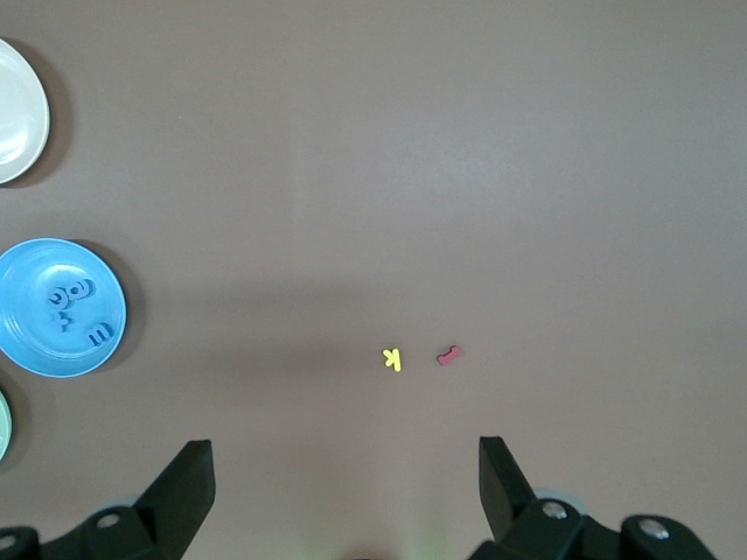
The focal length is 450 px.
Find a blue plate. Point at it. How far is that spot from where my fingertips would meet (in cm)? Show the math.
Where the fingertips would meet: pixel (346, 446), depth ≈ 16.4 cm
Blue plate: pixel (63, 309), depth ≈ 64.1 cm
Ahead = object depth - fingertip depth = 64.1 - 16.4 = 47.7 cm
Right of the fingertips ≈ -43.7 cm
Down from the fingertips ≈ -2.0 cm
Distance = √(ahead² + right² + down²) = √(47.7² + (-43.7)² + (-2.0)²) = 64.7 cm
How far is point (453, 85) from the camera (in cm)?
60.2
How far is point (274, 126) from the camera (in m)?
0.612
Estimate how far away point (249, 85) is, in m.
0.605
